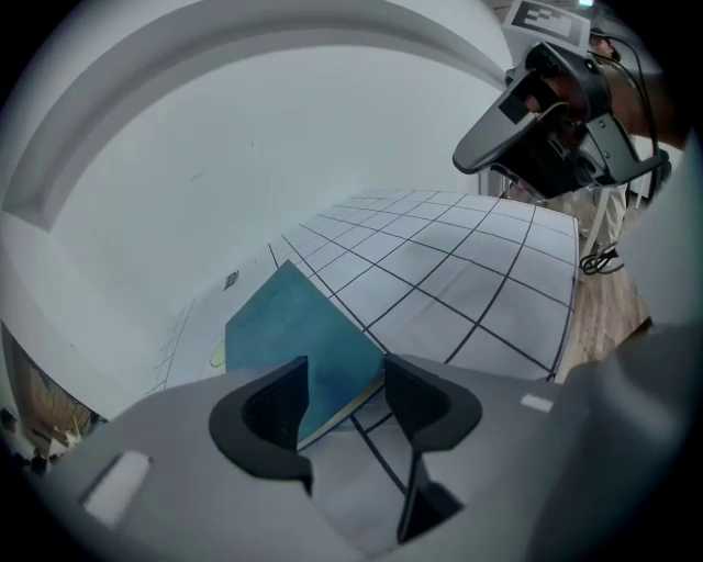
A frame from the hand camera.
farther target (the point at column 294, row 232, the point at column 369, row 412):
the point at column 294, row 232
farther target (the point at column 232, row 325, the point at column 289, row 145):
the point at column 289, row 145
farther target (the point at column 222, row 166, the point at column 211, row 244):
the point at column 211, row 244
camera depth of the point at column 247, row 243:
45.6 centimeters
